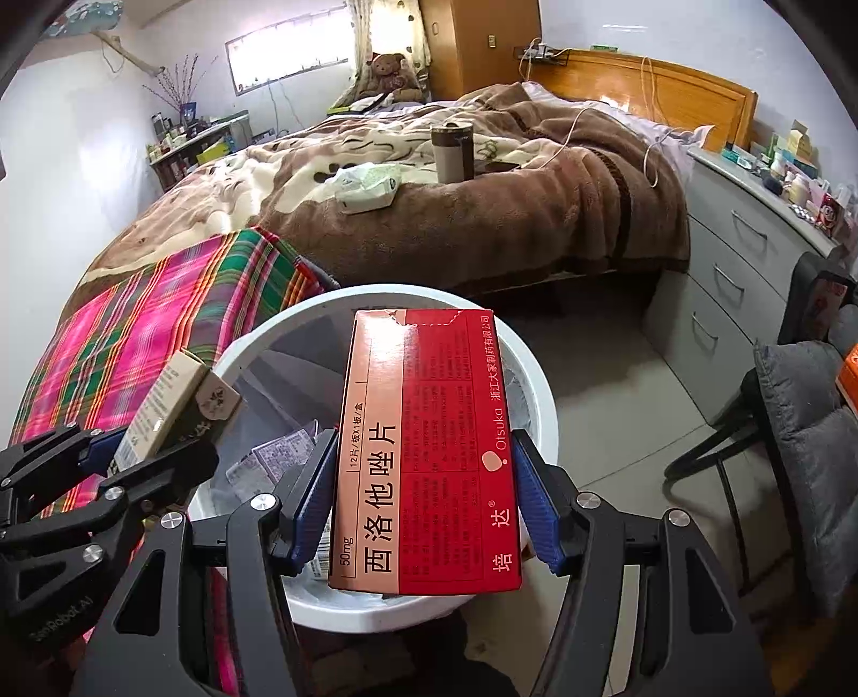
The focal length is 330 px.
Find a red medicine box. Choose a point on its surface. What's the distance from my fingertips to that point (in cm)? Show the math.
Where the fingertips would meet: pixel (423, 447), depth: about 12.9 cm
Red medicine box: pixel (424, 502), depth: about 9.4 cm
Forward = object depth - fingertip depth = 9.4 - 12.9 = -3.5 cm
Right of the fingertips: about 0.0 cm
Down from the fingertips: about 0.8 cm
Straight-line distance = sqrt(forward^2 + right^2 + down^2) = sqrt((-3.5)^2 + 0.0^2 + 0.8^2) = 3.6 cm
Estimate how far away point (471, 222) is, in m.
0.519
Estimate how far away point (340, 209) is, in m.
0.537
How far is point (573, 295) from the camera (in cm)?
95.9
